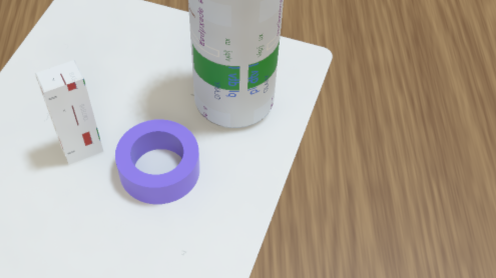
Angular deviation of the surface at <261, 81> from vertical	0°
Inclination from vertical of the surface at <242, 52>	0°
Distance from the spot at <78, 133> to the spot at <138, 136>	0.04 meters
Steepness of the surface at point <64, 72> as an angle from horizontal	0°
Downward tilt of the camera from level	53°
